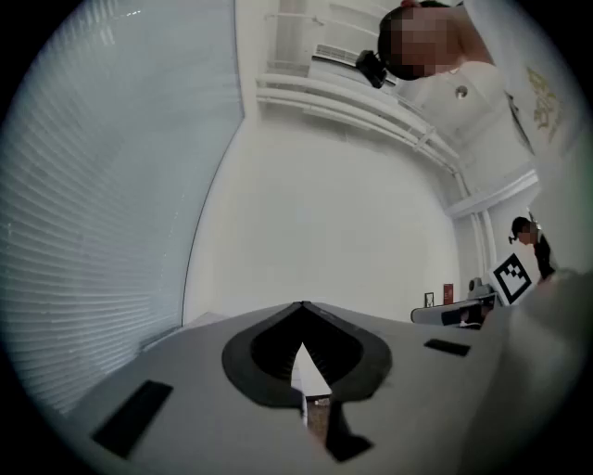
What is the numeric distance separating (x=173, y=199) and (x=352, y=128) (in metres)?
2.09

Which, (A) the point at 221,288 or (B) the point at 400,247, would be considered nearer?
(A) the point at 221,288

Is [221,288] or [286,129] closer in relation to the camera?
[221,288]

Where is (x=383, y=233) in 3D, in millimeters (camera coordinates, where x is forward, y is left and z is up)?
(1152, -779, 26)

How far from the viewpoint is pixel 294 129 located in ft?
4.55

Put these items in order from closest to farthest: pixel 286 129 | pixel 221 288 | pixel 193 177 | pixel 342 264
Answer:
pixel 193 177, pixel 221 288, pixel 342 264, pixel 286 129

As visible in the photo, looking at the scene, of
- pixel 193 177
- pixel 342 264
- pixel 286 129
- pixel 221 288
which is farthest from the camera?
pixel 286 129

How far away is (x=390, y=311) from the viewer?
3.210 ft

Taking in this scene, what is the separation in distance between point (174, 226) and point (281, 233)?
689 millimetres

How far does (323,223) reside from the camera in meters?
1.11

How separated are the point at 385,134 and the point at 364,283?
214.3 cm

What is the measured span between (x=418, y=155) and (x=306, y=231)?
2317mm

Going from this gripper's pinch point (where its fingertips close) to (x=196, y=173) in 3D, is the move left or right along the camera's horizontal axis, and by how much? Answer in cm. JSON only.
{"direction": "left", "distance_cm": 55.4}

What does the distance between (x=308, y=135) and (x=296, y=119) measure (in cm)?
36.8

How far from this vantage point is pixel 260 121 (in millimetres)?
1366

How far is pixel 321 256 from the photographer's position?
103.9 centimetres

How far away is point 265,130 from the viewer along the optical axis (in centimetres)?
133.5

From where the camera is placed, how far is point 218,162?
2.678 ft

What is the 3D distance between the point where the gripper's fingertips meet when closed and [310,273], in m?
0.92

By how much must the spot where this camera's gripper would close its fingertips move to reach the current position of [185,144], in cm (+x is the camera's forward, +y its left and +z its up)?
(37.3, 53.1, 48.6)

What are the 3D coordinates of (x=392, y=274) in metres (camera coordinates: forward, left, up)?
(1.061, -0.830, -0.332)

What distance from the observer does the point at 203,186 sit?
0.72 meters

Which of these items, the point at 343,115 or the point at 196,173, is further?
the point at 343,115

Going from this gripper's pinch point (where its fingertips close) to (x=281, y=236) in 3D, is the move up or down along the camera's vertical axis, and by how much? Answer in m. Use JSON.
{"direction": "up", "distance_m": 0.054}

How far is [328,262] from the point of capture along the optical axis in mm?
1034

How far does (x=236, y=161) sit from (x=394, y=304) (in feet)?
6.00

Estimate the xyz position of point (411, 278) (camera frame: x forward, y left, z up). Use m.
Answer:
(1.073, -1.081, -0.403)
